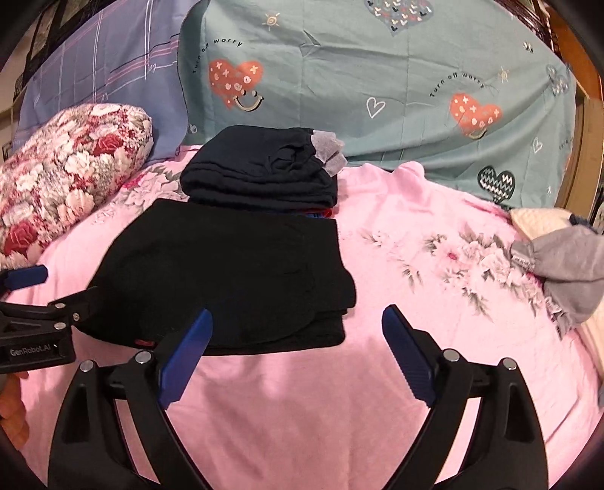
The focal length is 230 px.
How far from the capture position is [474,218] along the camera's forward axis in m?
0.378

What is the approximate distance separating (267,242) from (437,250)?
259mm

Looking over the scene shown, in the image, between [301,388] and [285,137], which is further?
[285,137]

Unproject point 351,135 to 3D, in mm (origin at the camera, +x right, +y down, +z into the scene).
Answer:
(118, -252, 480)

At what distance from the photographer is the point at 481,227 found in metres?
0.359

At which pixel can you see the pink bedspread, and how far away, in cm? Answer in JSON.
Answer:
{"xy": [378, 377], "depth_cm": 17.0}

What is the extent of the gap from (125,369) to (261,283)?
0.547ft

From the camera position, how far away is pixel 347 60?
0.380 metres

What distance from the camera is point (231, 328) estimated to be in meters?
0.188

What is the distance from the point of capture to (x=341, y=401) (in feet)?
0.498

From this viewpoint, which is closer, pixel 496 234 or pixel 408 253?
pixel 408 253

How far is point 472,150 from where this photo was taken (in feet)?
1.403

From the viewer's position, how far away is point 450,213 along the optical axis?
363mm

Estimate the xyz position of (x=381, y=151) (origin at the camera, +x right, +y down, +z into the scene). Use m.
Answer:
(0.186, -0.214, 0.473)

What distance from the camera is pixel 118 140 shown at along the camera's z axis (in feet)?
1.168

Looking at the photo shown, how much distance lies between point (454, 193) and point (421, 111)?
201mm

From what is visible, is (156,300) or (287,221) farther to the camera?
(287,221)
